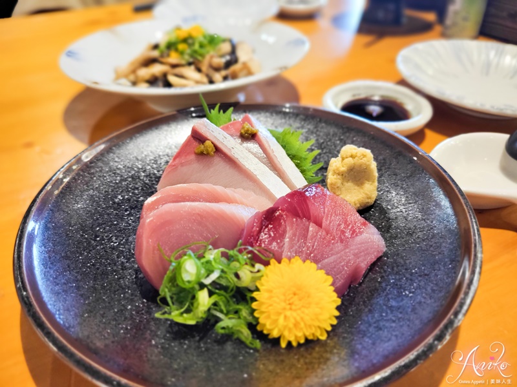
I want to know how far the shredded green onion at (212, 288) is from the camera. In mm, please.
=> 260 millimetres.
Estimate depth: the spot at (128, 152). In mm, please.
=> 349 millimetres.
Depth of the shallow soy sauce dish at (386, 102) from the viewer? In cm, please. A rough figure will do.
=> 44 centimetres.
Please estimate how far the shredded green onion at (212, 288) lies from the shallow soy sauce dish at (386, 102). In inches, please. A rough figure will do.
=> 10 inches.
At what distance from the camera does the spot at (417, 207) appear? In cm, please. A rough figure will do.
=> 30 centimetres.
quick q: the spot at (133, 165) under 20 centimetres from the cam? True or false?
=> False.
